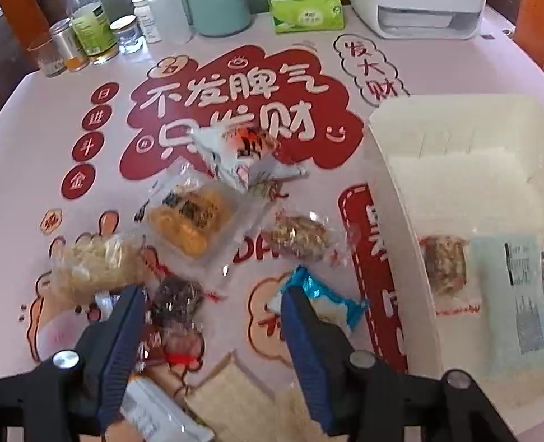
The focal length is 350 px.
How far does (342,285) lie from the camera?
313 mm

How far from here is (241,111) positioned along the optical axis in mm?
450

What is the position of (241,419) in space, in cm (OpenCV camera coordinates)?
(-1.8, 15.9, 24.1)

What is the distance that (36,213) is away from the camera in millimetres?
383

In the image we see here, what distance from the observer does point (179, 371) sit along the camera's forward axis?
0.278 m

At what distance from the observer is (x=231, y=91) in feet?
1.558

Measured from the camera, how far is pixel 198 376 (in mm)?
276

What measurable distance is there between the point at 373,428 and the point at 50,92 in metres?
0.737

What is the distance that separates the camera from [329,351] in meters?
0.087

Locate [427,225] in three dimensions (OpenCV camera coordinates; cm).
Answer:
(16.5, 0.6, 33.4)

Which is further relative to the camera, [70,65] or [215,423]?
[70,65]

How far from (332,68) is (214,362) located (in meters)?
0.441

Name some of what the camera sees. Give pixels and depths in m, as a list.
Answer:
- nut bar (298, 236): 0.311 m
- yellow cake pack (192, 222): 0.311 m
- white-orange packet (245, 155): 0.297 m
- white bar (170, 427): 0.222 m
- rice-crisp pack (94, 267): 0.303 m
- white bin (391, 177): 0.268 m

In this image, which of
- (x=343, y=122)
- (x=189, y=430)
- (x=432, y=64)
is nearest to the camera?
(x=189, y=430)

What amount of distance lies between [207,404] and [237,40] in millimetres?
572

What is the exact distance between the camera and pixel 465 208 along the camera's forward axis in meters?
0.340

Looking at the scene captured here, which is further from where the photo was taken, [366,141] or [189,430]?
[366,141]

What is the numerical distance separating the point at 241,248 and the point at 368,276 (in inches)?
5.06
